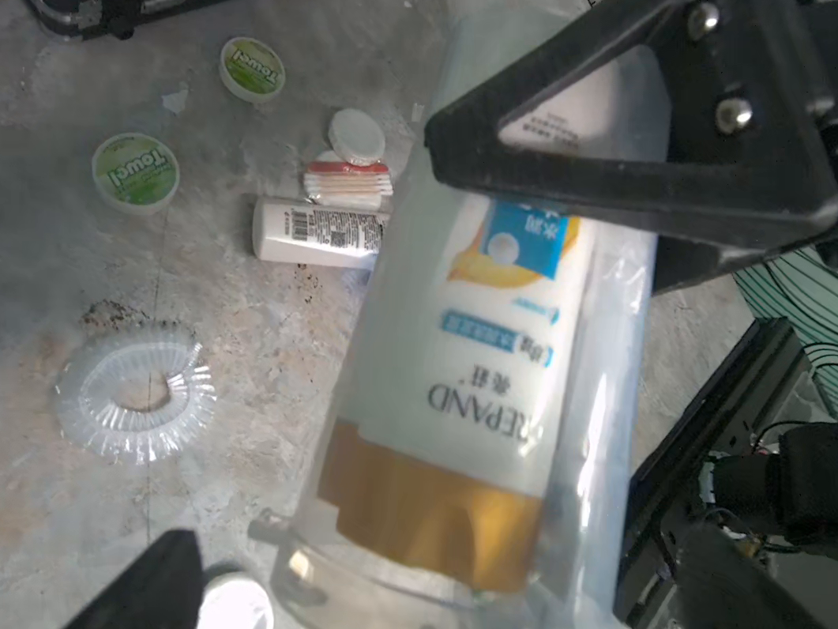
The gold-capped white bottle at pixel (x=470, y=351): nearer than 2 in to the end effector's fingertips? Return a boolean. true
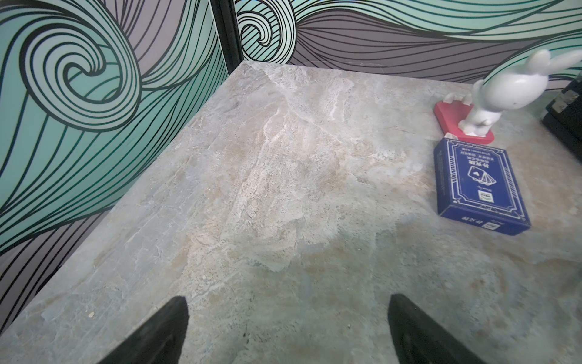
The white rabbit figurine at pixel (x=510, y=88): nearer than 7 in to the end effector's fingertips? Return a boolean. false
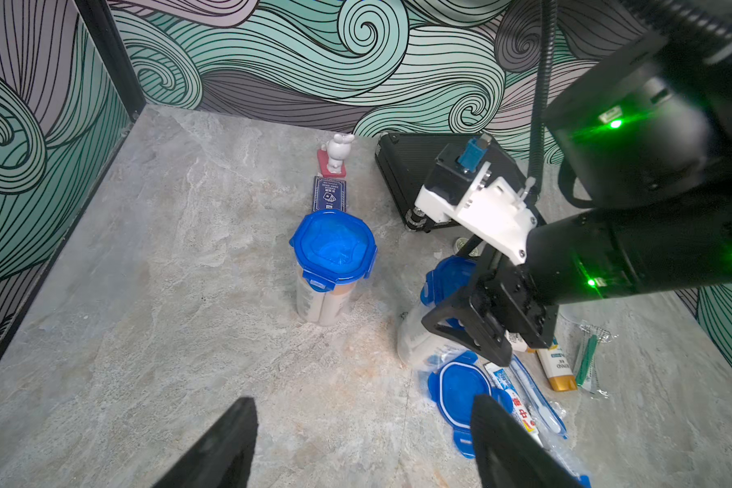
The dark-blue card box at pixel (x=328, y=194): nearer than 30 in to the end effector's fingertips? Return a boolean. true
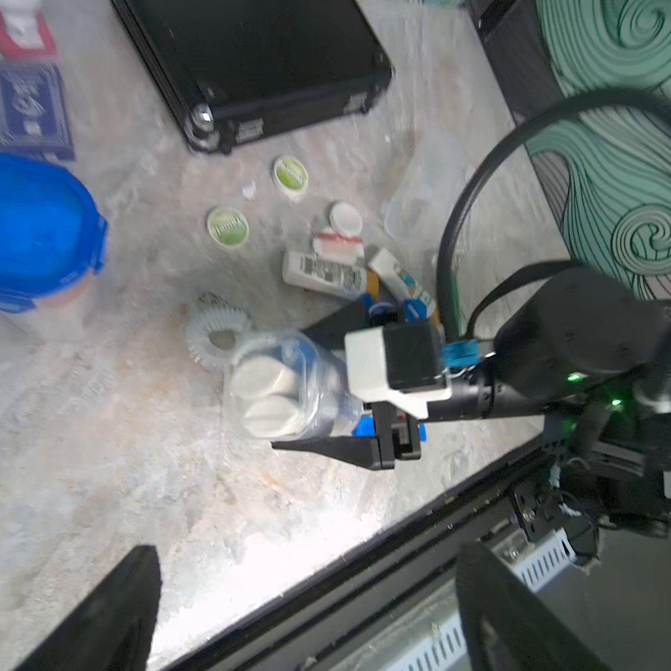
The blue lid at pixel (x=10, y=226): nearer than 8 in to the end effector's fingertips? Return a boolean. false
